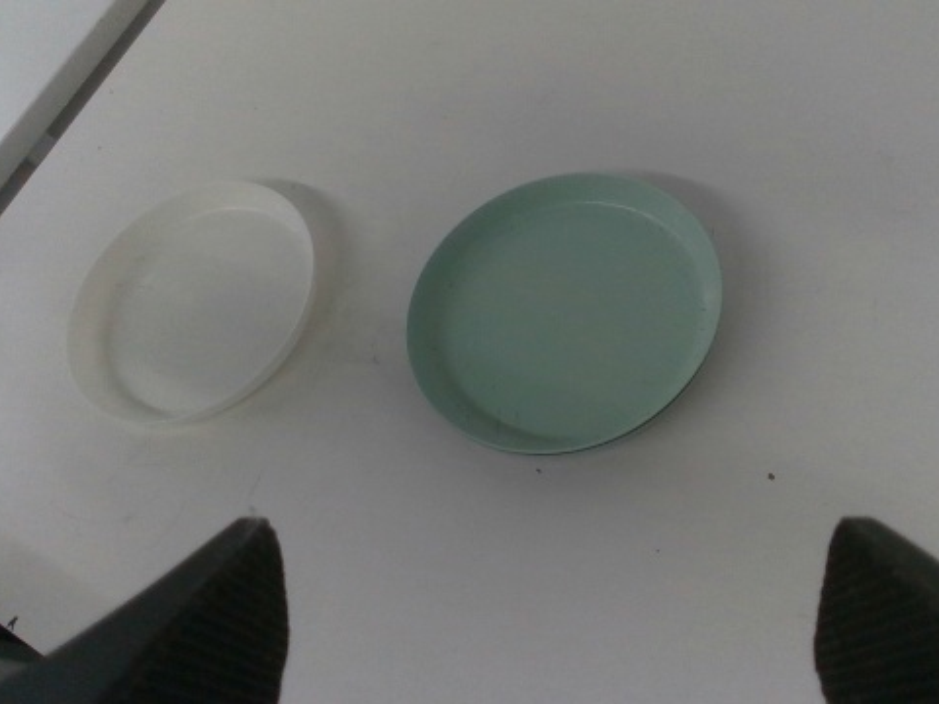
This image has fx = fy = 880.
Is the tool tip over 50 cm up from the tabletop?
no

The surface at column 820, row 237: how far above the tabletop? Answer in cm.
roughly 0.0 cm

